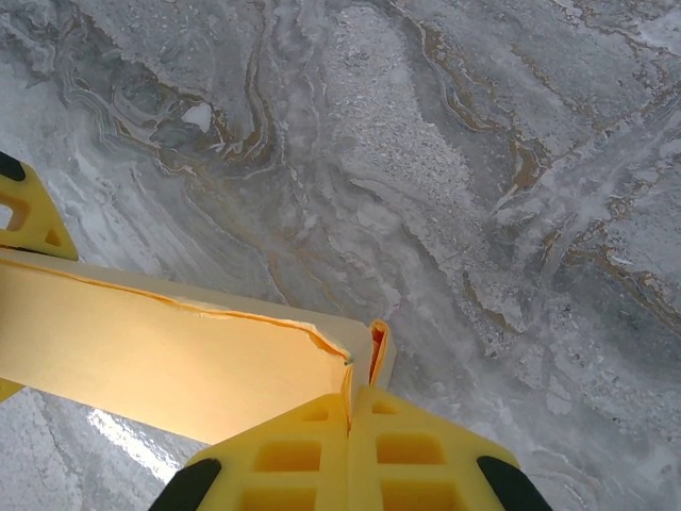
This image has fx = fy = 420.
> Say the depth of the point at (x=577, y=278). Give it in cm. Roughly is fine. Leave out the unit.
21
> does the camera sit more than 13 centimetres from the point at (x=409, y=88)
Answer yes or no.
yes
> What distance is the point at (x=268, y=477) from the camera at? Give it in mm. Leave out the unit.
59
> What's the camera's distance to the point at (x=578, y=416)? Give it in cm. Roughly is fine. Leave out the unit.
19
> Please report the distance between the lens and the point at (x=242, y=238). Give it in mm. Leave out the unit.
236
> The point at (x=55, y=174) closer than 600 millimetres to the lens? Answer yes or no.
yes
